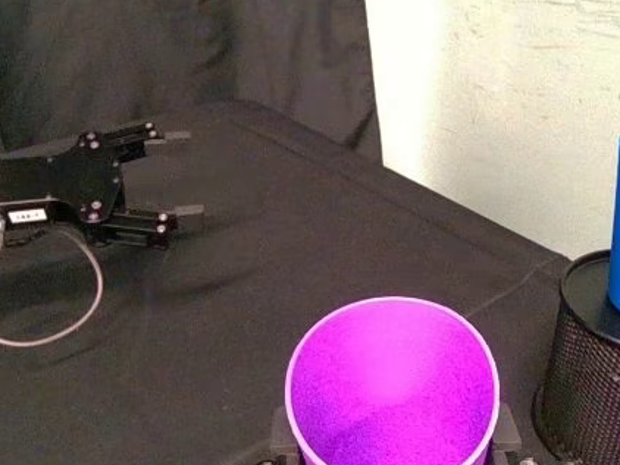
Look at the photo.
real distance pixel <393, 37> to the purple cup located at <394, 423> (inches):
36.4
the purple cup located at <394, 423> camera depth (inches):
7.1
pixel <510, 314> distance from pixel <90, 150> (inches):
12.8
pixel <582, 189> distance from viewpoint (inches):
30.1
